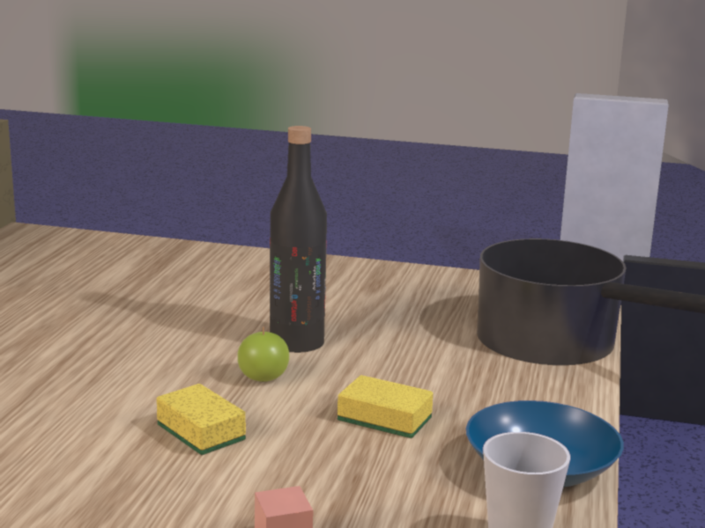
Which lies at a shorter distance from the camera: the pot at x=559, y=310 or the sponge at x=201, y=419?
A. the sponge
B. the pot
A

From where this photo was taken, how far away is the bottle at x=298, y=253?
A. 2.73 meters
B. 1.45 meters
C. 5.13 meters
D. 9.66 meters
B

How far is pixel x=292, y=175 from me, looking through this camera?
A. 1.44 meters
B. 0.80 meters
A

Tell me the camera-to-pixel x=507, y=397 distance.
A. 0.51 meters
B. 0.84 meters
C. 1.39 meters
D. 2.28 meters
C

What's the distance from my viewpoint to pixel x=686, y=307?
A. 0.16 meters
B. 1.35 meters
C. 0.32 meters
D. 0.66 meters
B

